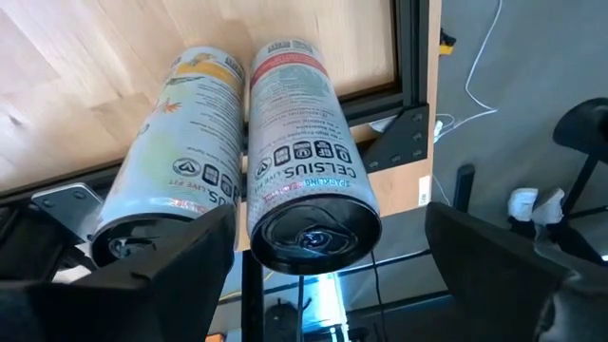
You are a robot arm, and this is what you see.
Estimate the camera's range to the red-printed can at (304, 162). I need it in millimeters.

118 mm

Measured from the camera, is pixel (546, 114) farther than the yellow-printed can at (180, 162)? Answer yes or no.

Yes

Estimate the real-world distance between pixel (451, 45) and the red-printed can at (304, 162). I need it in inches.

43.3 in

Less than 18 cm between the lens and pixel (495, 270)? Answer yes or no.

Yes

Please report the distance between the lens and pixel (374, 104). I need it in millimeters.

246 mm

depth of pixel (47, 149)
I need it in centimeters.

25.6 cm

